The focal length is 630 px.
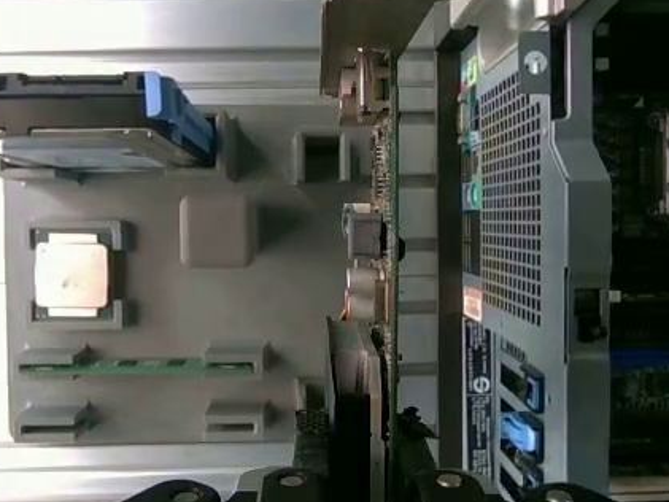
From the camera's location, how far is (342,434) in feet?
0.44

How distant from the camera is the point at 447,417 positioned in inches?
15.30

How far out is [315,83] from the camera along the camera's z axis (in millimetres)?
391

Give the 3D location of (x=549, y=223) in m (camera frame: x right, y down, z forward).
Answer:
(0.085, -0.011, 0.247)

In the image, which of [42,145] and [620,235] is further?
[620,235]

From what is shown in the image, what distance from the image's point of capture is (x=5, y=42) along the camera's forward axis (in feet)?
1.26

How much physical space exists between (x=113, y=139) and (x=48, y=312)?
6.69 inches

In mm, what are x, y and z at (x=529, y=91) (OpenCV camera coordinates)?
(76, -62, 242)

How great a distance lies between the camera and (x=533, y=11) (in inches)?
9.57

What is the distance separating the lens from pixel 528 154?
0.27 meters

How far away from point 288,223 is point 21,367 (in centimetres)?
17.7

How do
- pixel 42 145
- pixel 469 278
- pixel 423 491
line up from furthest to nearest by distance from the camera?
pixel 469 278, pixel 42 145, pixel 423 491

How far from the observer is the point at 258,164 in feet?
1.27

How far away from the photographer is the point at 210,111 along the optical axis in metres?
0.35

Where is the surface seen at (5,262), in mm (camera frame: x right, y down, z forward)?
(-203, 7, 382)

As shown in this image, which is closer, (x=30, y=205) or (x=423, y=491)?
(x=423, y=491)

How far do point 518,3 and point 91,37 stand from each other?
0.853ft

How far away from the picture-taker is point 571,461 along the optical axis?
231 millimetres

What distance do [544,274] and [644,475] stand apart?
0.713 feet

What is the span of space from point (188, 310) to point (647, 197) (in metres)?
0.29

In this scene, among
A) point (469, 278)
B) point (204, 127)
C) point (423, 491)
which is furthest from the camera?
point (469, 278)

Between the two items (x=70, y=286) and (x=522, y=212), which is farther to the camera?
(x=70, y=286)

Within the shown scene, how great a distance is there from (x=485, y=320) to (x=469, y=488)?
0.782 feet
